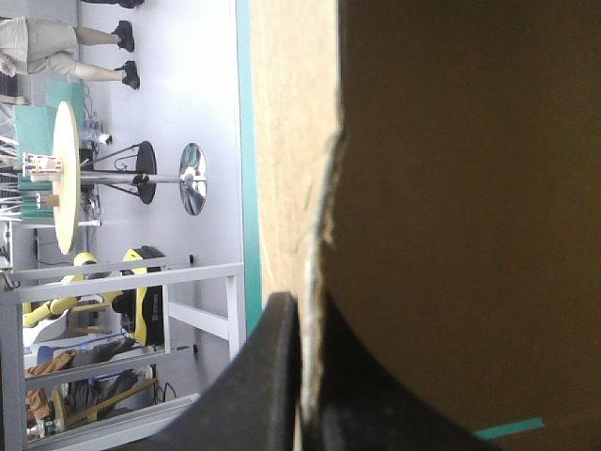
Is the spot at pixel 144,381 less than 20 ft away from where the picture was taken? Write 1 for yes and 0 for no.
1
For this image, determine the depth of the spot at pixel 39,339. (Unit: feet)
10.2 ft
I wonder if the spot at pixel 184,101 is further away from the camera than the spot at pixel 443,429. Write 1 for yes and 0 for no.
1
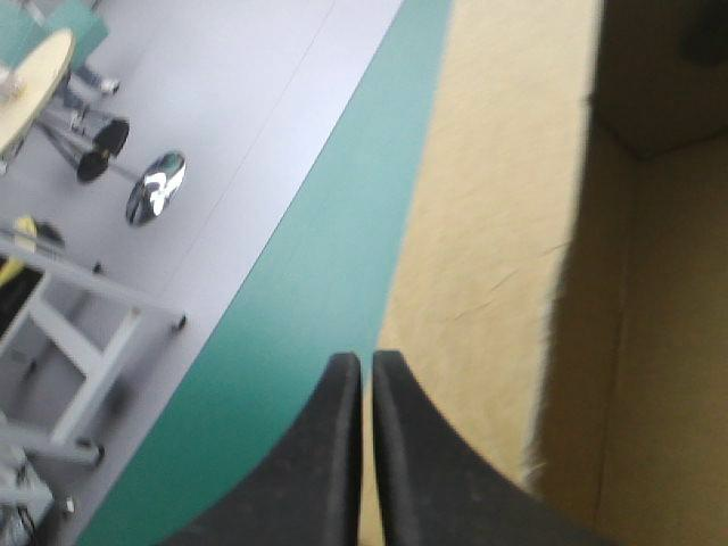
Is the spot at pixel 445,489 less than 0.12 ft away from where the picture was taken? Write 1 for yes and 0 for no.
0
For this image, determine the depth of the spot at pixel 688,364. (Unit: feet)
1.1 ft
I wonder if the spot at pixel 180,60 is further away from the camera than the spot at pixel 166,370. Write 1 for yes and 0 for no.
1
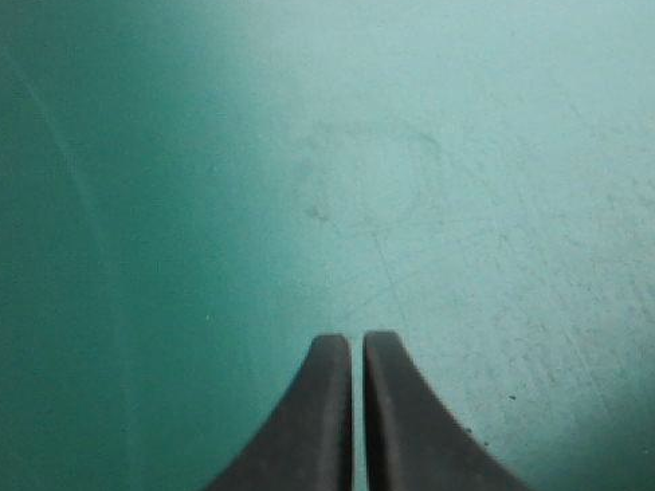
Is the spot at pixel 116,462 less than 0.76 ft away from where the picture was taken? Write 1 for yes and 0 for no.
0
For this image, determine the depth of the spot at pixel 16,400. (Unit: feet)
1.2 ft
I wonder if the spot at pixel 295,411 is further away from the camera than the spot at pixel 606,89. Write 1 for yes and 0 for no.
0
